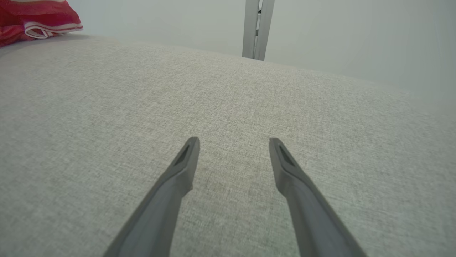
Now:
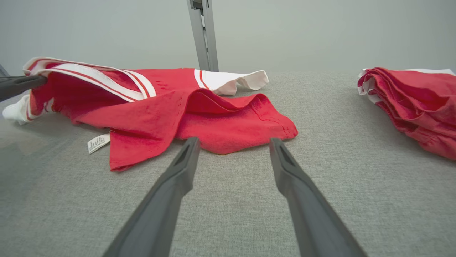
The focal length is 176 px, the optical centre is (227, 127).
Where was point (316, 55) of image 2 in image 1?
[396, 67]
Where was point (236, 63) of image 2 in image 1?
[288, 54]
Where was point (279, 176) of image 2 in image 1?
on the gripper
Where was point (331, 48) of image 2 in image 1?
[421, 62]
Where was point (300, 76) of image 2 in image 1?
[410, 98]
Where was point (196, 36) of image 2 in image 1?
[248, 10]
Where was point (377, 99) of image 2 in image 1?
out of view
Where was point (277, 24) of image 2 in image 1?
[360, 15]
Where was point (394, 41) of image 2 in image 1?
out of view
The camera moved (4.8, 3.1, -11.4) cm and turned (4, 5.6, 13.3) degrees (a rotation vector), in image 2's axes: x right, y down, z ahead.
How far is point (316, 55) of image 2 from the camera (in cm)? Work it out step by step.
In image 1: (396, 67)
Lens distortion: too large to triangulate
Depth ~ 63.1 cm
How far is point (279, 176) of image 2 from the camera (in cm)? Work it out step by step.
In image 1: it moves with the camera, so can't triangulate
Depth ~ 8.5 cm
